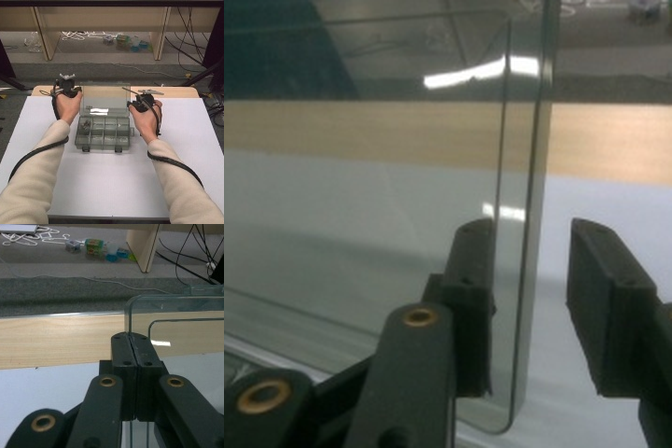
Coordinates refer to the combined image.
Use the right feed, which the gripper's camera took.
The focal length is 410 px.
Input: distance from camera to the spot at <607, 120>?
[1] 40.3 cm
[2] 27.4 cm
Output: [2]
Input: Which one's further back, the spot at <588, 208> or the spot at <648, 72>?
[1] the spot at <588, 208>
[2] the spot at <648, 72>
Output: [2]
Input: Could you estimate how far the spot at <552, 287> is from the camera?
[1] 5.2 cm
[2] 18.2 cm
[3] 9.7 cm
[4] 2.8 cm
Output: [2]
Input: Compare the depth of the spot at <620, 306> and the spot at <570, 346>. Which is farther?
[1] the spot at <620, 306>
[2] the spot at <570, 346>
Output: [2]
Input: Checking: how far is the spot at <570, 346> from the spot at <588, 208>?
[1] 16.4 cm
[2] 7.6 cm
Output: [2]
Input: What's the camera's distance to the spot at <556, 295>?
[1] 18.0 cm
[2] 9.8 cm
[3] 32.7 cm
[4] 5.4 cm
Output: [1]
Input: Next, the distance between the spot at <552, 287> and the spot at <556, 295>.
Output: 0.4 cm
